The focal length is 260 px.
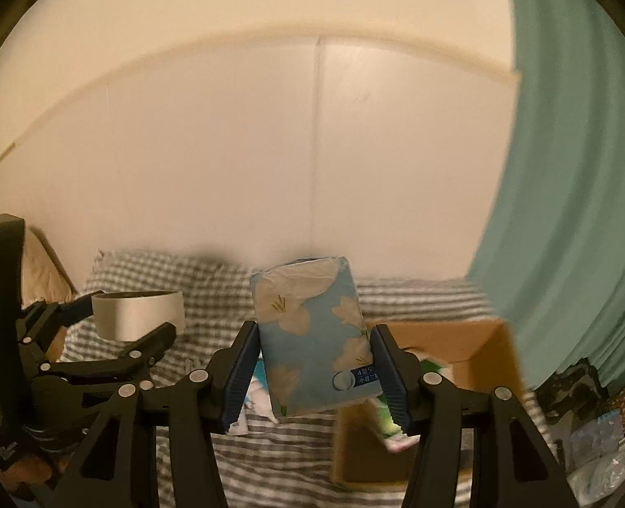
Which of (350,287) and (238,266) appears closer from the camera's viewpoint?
(350,287)

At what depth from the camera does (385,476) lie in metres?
0.215

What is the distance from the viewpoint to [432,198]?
0.371 meters

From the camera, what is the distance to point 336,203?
0.394 meters

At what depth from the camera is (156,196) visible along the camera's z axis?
1.329 feet

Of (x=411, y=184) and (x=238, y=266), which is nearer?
(x=411, y=184)

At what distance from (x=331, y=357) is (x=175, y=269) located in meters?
0.427

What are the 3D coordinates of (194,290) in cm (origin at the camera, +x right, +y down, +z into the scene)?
(-21.5, 6.5, 42.8)

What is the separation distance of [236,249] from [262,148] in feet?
0.628

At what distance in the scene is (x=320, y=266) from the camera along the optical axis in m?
0.121

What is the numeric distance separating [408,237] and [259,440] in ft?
1.270

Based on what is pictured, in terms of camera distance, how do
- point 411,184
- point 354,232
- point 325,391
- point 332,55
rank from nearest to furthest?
point 325,391 < point 332,55 < point 411,184 < point 354,232

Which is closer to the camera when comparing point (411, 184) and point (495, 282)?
point (411, 184)

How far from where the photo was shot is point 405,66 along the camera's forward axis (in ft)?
0.858

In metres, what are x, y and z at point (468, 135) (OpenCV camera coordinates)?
(0.233, -0.181, 0.302)

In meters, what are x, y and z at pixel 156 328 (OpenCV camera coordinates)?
(-0.091, 0.043, 0.125)

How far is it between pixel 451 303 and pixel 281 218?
33.5 cm

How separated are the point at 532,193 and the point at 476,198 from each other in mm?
161

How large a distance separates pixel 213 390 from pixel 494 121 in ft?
1.474

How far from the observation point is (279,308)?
0.378 feet

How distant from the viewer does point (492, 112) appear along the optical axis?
272 millimetres

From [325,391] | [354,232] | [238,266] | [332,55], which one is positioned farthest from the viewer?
[238,266]

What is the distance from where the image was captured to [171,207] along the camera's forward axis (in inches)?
16.40
